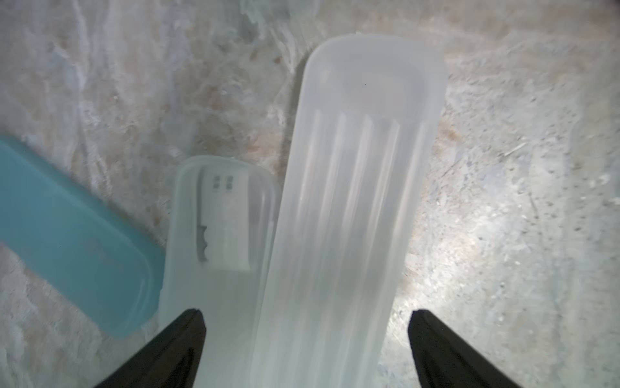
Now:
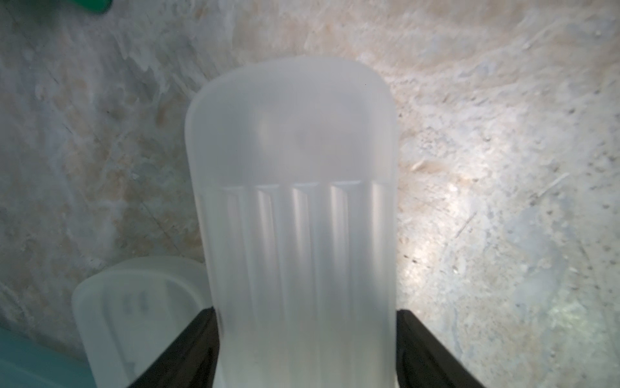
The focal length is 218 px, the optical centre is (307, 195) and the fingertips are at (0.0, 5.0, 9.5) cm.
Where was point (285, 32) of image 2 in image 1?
[352, 16]
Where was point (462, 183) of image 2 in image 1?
[452, 137]
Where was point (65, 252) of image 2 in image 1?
[154, 139]
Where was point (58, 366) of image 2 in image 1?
[120, 226]
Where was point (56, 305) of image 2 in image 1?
[133, 180]
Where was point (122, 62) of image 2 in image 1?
[239, 15]
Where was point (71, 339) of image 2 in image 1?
[133, 210]
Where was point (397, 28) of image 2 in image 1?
[425, 26]
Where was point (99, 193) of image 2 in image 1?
[194, 100]
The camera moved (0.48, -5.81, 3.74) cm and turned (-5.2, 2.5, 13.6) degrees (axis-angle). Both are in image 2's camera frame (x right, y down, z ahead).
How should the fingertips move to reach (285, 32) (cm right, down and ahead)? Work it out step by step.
Same point in image 1: (352, 16)
Lens distortion: small, but non-square pixels can throw off triangulation
Estimated depth ≈ 9.1 cm
Right of the camera ≈ -0.9 cm
Down from the camera ≈ -6.4 cm
Offset = (right, down, depth) − fingertips = (-0.9, -6.4, 9.1) − (0.0, 5.0, 9.5) = (-0.9, -11.4, -0.4) cm
Is that point where the fingertips would close? no
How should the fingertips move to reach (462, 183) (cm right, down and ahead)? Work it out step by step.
Same point in image 1: (452, 137)
Lens distortion: small
With the camera's turn undone = (452, 137) rotated by (5.2, -2.5, -13.6) degrees = (424, 85)
Disparity in y = 85 − 183 = -98 px
Pixels from centre = 85 − 195 = -110 px
Depth = (focal length × move down − pixels from centre × move ahead) / disparity = (218 × (-5.81) − (-110) × 3.74) / (-98) = (-1266.58 − (-411.4)) / (-98) = -855.18 / (-98) = 8.7 cm
Right of the camera = (x − centre x) × depth / focal length = (462 − 307) × 8.7 / 218 = 6.2 cm
Down from the camera = (y − centre y) × depth / focal length = (183 − 195) × 8.7 / 218 = -0.5 cm
Offset = (right, down, depth) − fingertips = (6.2, -0.5, 8.7) − (0.0, 5.0, 9.5) = (6.2, -5.5, -0.8) cm
Is that point where the fingertips would close? no
